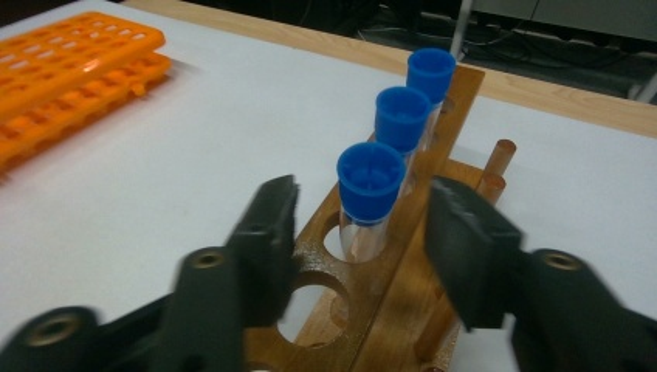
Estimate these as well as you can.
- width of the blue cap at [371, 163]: 0.013 m
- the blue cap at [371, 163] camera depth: 0.079 m
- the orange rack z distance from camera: 0.289 m
